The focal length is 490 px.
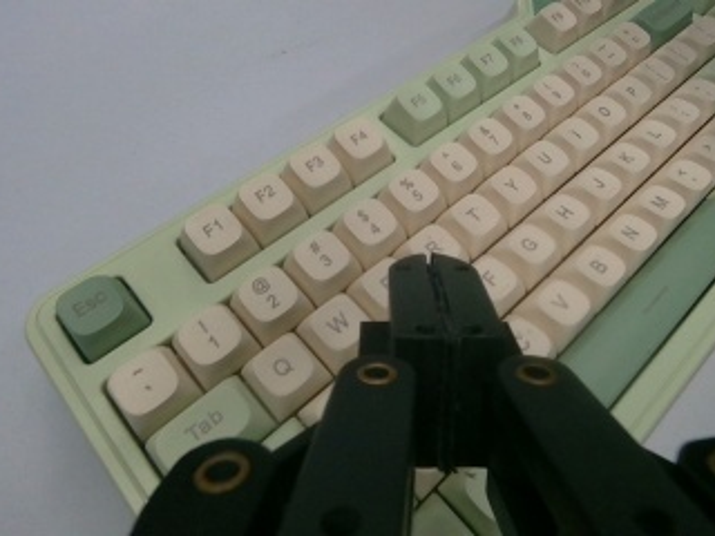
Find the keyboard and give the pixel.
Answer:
[530,168]

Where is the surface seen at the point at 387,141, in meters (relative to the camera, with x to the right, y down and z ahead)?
(0.011, -0.046, 0.176)

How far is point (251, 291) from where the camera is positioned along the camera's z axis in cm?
13.6

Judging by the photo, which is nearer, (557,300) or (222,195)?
(557,300)

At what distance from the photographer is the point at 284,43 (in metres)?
0.260

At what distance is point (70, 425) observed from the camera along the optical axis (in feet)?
0.500

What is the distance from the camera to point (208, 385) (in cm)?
12.9

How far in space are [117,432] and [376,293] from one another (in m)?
0.076

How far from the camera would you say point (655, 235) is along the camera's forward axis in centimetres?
15.0

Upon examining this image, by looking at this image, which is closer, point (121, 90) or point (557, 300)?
point (557, 300)

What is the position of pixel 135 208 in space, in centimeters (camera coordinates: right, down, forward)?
(-9.0, -2.4, 20.0)

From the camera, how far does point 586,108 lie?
0.595 ft

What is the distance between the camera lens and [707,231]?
153mm

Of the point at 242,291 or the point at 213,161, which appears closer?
the point at 242,291

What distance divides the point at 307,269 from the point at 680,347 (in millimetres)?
111

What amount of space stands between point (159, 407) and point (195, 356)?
0.048ft

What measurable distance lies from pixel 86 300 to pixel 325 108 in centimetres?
14.2

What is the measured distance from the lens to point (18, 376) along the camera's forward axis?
162 millimetres
